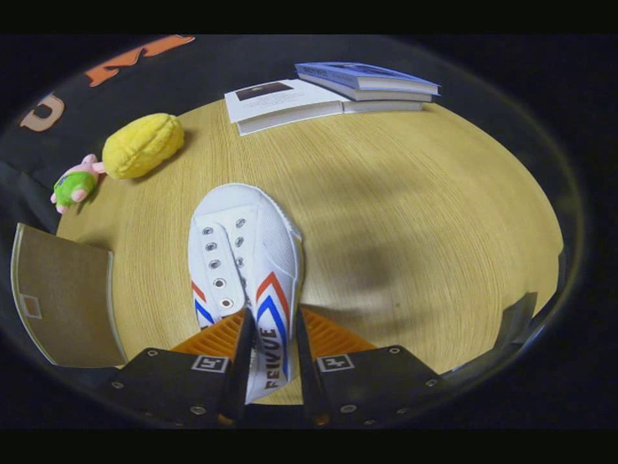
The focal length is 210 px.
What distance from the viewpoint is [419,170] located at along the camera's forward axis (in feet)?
0.688

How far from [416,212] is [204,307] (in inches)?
8.01

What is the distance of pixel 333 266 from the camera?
0.174 meters

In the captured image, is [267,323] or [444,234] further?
[444,234]

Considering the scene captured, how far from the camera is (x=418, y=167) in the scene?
21.2 centimetres

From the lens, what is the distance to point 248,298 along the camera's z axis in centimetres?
12.9

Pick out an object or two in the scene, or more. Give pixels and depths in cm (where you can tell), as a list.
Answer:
- round wooden table (371,212): 19.1 cm
- open storage box (62,303)
- white shoe (246,258): 13.6 cm
- yellow plush toy (141,145): 19.9 cm

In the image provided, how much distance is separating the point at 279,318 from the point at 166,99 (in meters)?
0.649

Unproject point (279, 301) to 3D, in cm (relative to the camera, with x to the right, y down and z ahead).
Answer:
(-1.7, 4.9, 12.3)

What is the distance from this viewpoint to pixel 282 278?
0.427 feet

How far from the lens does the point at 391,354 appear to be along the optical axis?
7.2 centimetres

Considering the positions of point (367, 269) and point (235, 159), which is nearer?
point (367, 269)

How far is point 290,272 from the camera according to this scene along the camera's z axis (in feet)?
0.445

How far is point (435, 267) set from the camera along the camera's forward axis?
0.163 m

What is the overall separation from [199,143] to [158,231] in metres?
0.172

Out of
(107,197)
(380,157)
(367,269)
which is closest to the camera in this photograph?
(367,269)

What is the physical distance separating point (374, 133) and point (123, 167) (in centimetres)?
35.6

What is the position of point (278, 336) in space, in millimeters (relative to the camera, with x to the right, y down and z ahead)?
(-17, 74, 115)
